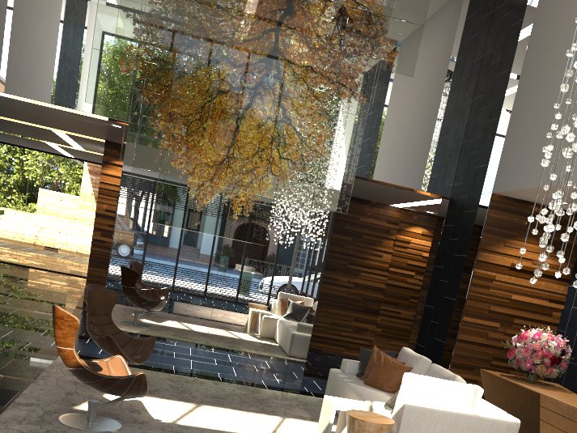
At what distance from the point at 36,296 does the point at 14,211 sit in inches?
233

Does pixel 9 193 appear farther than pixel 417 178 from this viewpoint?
Yes

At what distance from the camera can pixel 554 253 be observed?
28.4ft

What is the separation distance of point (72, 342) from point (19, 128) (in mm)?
9001

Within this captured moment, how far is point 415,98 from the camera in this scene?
9.88 m

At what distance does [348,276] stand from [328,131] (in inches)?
176

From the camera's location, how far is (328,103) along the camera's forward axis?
345 inches

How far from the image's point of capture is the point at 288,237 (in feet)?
31.5

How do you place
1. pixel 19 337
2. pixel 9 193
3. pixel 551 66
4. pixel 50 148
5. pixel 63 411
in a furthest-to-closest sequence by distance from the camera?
pixel 9 193
pixel 50 148
pixel 19 337
pixel 551 66
pixel 63 411

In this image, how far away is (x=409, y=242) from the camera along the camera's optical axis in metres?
12.9

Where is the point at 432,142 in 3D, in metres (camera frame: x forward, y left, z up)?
(9.91, -1.95, 0.95)

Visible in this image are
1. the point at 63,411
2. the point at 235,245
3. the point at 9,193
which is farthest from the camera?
the point at 9,193

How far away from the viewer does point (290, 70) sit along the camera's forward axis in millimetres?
8710

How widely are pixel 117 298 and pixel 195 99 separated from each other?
251cm

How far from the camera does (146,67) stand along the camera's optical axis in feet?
27.8

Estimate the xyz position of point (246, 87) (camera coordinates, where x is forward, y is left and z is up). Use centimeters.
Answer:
(863, 47, 141)

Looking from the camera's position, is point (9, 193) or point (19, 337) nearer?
point (19, 337)

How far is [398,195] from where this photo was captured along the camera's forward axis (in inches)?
433

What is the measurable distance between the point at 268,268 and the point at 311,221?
0.85 m

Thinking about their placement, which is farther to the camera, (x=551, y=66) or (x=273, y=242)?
(x=273, y=242)

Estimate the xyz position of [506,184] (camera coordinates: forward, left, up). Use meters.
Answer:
(8.23, -2.49, 0.35)

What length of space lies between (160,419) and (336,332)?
23.0ft

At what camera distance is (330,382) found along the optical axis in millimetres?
7920
